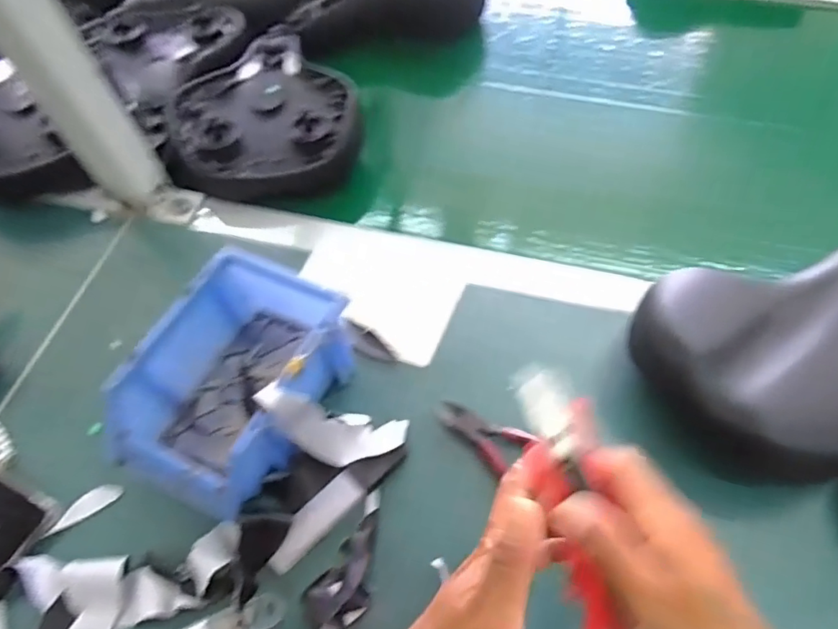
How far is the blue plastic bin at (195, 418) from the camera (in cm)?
41.1
